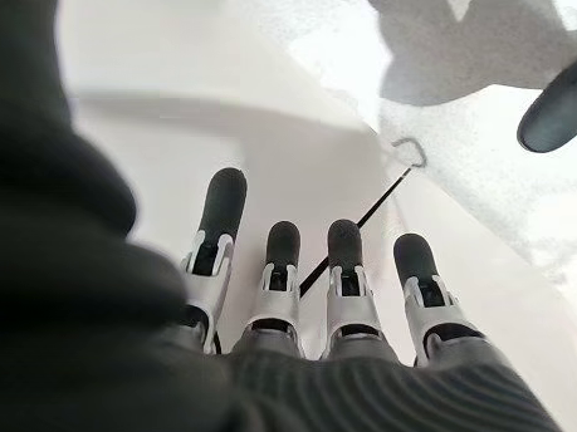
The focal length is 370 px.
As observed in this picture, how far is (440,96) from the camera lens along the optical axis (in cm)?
49.3

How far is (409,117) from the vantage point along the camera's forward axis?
51.3 cm

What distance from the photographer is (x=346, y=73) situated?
53.7cm

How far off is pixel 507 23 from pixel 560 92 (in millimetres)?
104

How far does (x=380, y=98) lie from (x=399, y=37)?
0.076 metres

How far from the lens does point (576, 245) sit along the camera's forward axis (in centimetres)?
46.0

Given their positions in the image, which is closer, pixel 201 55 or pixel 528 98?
pixel 201 55

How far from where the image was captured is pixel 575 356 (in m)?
0.294

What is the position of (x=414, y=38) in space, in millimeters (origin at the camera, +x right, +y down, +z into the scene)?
(160, -226, 494)

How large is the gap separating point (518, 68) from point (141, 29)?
0.417 m

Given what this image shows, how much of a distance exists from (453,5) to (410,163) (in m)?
0.192

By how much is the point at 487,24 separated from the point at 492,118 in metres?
0.108

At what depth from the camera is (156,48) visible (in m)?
0.259

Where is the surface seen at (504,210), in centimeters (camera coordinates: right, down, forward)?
(27.9, -0.7, 48.5)

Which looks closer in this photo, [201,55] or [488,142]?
[201,55]

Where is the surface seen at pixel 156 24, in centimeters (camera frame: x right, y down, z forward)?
(-10.0, -14.5, 29.4)

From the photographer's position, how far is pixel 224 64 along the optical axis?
0.322m

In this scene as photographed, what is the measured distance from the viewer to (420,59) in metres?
0.495

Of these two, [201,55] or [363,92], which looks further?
[363,92]

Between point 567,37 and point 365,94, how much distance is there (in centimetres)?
23.2

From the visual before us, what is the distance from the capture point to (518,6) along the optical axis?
443 millimetres
